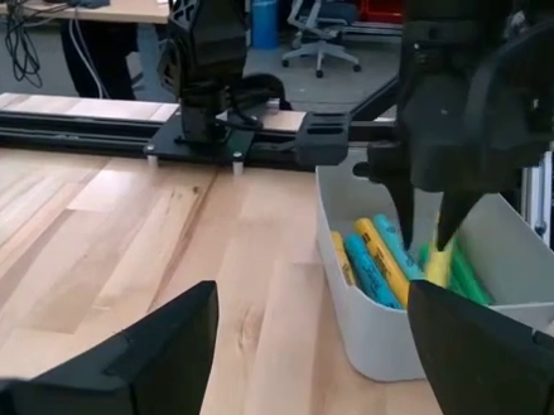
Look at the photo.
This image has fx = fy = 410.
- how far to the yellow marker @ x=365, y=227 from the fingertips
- 28.7 cm
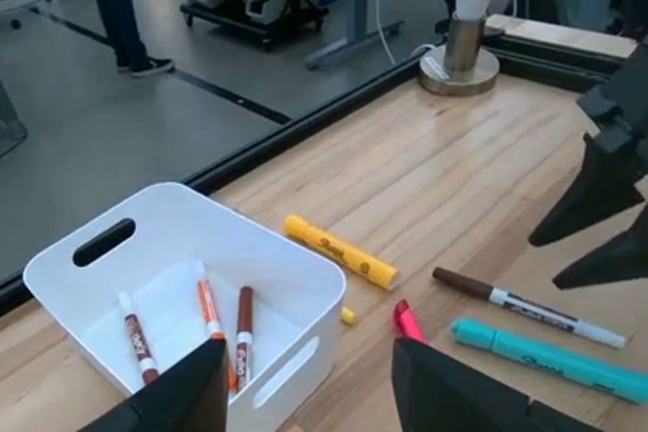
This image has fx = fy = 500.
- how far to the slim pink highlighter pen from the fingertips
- 27.3 cm
